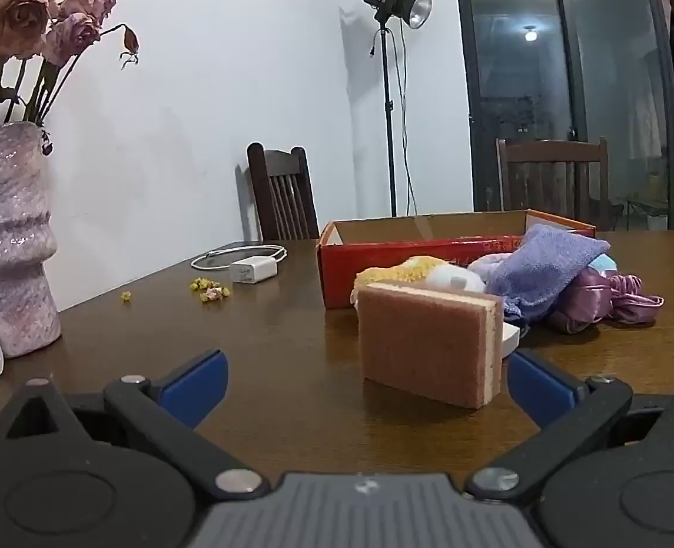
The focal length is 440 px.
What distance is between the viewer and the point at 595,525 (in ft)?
0.145

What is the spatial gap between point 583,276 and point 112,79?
2.382 feet

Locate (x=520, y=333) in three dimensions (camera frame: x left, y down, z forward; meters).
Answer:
(-0.151, 0.051, 0.339)

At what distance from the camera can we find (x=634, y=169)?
6.254ft

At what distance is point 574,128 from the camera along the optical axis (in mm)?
1913

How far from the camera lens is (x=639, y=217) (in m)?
1.976

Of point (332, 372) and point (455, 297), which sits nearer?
point (455, 297)

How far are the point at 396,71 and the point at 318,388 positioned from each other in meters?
2.043

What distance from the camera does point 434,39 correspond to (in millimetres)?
1934

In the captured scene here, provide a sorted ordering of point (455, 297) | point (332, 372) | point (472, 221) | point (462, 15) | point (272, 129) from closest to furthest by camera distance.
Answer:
point (455, 297) → point (332, 372) → point (472, 221) → point (272, 129) → point (462, 15)

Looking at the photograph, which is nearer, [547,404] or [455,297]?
[547,404]

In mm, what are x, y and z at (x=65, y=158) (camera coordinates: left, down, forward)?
(401, -159, 537)

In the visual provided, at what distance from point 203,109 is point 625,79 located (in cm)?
212.8

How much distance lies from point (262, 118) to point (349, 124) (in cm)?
103.3

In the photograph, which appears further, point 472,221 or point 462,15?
point 462,15

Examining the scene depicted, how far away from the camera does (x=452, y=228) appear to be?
2.233 feet

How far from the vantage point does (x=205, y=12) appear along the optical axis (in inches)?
33.58

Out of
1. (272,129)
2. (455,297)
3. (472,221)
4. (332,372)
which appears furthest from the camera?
(272,129)

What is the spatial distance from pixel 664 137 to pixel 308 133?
6.178 feet

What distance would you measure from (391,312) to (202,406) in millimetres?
179

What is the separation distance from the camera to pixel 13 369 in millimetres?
347

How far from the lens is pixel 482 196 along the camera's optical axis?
2142 millimetres

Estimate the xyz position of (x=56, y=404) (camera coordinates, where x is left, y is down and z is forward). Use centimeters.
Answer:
(5.9, 2.8, 7.5)
